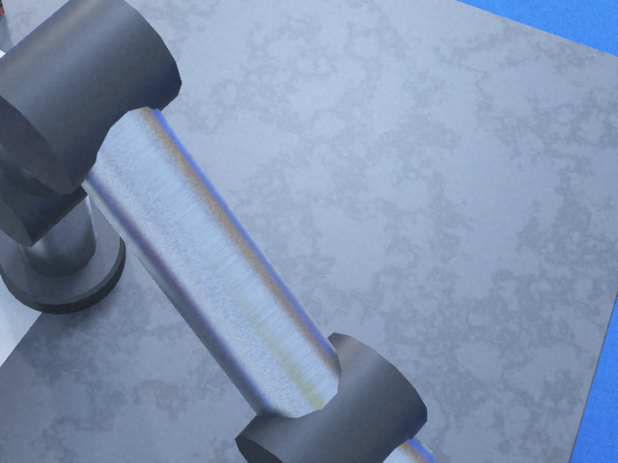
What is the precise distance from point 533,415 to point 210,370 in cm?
31.7

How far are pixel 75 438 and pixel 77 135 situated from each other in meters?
0.440

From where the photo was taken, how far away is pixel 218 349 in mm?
798

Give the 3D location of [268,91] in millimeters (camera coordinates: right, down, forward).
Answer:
(-44, -153, 1260)

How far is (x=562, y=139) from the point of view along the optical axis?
1.262 meters

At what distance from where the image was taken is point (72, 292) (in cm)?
110.6

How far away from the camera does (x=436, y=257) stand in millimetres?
1191

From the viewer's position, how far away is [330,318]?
3.783 feet

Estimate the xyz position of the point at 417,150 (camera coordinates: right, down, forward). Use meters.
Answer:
(0.116, -0.087, 1.242)

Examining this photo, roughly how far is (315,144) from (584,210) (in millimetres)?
293

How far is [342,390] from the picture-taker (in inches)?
31.90

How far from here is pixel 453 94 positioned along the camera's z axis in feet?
4.187

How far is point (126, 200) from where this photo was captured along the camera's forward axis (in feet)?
2.499

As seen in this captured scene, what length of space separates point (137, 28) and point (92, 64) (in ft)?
0.131

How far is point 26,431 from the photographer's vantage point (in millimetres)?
1081

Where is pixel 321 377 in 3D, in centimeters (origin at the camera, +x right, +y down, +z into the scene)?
(0.8, 10.2, 80.4)

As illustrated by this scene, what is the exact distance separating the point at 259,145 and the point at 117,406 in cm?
31.9
